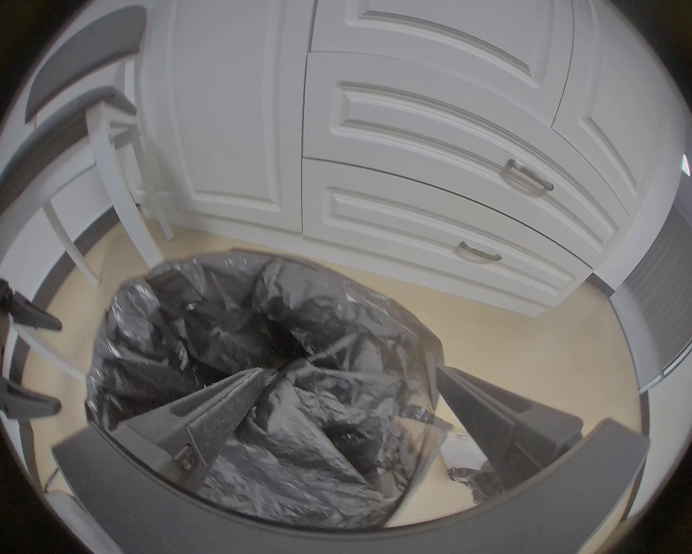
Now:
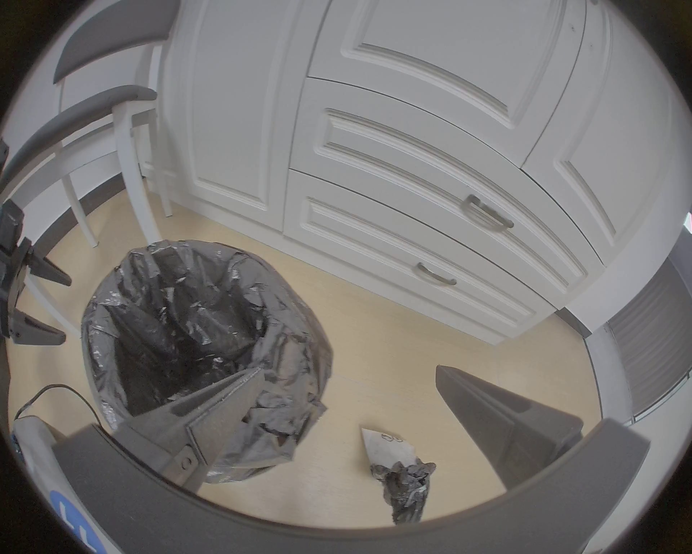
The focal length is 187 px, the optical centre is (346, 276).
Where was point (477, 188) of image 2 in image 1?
[515, 152]
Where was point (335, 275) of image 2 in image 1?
[366, 271]
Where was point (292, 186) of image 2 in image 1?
[308, 178]
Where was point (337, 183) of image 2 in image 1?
[363, 165]
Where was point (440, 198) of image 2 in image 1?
[479, 166]
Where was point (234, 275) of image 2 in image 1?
[270, 290]
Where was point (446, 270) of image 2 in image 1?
[489, 246]
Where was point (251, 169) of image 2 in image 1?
[256, 168]
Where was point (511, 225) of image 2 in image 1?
[551, 188]
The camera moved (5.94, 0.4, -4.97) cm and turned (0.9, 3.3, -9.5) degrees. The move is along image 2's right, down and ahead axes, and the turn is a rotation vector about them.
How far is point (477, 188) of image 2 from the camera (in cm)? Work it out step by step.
Match in image 1: (515, 152)
Lens distortion: too large to triangulate
Estimated depth ≈ 26.8 cm
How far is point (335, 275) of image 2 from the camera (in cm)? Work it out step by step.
Match in image 1: (366, 271)
Lens distortion: small
Corrected for the turn = (366, 271) rotated by (-0.9, -3.3, 9.5) degrees = (356, 276)
Shift in x = 356 - 335 = 21 px
Pixels from centre = 356 - 346 = 10 px
Depth = (focal length × move right - pixels from centre × move ahead) / shift = (187 × 5.94 - 10 × (-4.97)) / 21 = (1110.78 - (-49.7)) / 21 = 1160.48 / 21 = 55.3 cm
